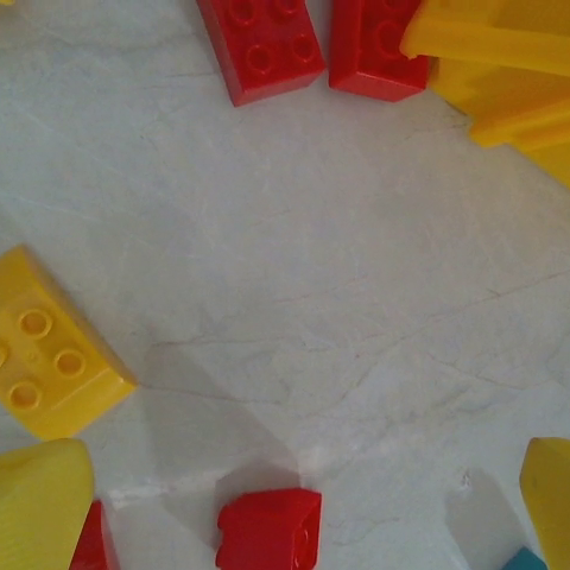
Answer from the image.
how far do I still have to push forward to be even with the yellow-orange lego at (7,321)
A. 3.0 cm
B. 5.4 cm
B
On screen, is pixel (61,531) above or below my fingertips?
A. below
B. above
A
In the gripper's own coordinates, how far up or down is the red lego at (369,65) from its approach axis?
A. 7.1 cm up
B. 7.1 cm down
A
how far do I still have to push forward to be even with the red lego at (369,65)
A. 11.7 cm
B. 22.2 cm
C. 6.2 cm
A
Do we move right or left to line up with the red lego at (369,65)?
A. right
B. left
A
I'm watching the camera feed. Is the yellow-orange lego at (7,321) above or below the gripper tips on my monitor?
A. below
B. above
B
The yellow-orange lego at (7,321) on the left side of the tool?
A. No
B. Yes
B
